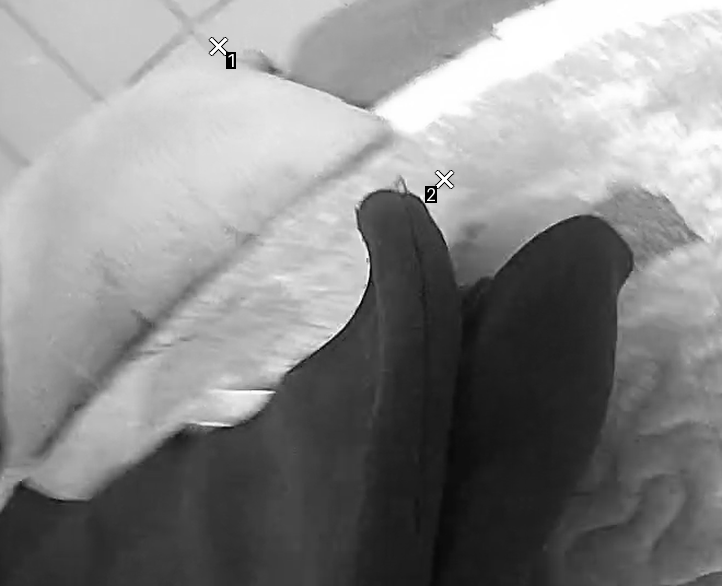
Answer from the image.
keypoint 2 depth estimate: 39.8 centimetres
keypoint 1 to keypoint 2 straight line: 176.8 centimetres
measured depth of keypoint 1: 194.9 centimetres
